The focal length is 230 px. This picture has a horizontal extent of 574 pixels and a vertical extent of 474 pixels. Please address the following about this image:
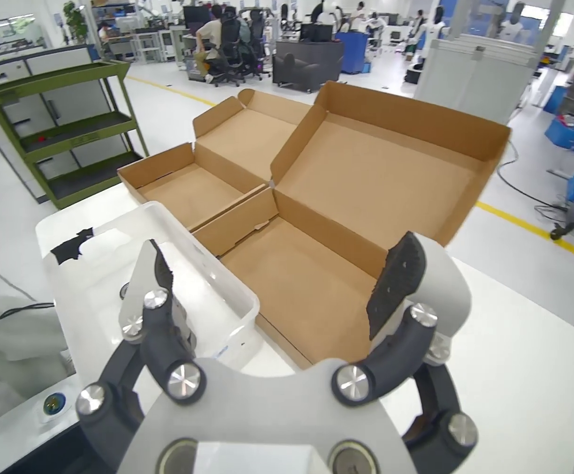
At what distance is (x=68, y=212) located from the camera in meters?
0.512

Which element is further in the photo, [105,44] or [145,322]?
[105,44]

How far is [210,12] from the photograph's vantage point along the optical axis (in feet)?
9.451

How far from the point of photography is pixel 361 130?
1.391 feet

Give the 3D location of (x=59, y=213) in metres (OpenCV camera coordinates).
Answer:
(-0.565, -0.057, 0.509)

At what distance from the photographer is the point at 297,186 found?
451mm

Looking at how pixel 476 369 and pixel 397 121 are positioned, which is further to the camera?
pixel 397 121

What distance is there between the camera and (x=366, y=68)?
3.955 metres

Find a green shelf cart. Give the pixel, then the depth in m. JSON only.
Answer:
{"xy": [71, 134], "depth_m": 1.147}

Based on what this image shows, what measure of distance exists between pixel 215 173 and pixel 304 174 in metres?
0.286

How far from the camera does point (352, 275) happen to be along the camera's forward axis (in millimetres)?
408

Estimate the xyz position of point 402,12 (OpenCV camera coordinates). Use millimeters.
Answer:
(2545, -4882, 4405)

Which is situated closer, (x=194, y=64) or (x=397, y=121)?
(x=397, y=121)

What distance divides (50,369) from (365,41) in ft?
16.352

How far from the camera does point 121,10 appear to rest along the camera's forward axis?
3.679 m

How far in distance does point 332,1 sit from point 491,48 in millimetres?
1923

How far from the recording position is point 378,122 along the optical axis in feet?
1.332

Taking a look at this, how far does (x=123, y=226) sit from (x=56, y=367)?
0.551 m
